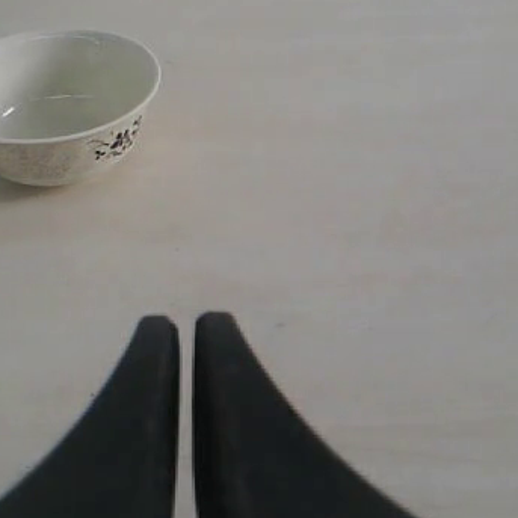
Question: Give the depth of the white bowl at pixel (49, 104) relative to the camera. Round it.
Answer: 47 cm

Question: Side of the white bowl at pixel (49, 104) with respect to the end effector: left or right?
Answer: left

